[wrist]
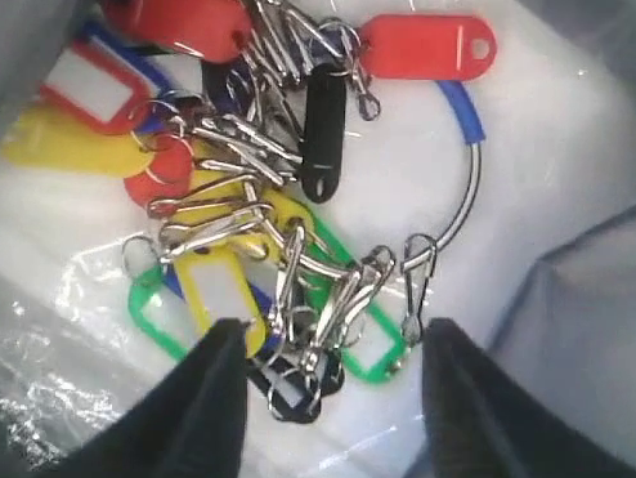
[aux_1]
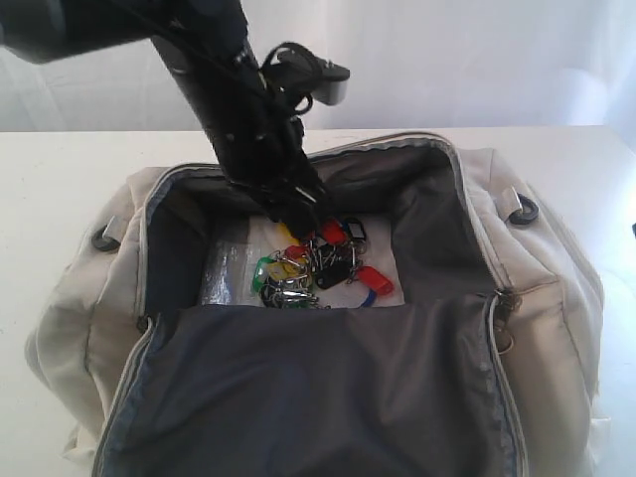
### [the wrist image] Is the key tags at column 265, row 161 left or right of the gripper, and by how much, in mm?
23 millimetres left

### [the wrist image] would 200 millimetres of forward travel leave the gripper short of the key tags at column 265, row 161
No

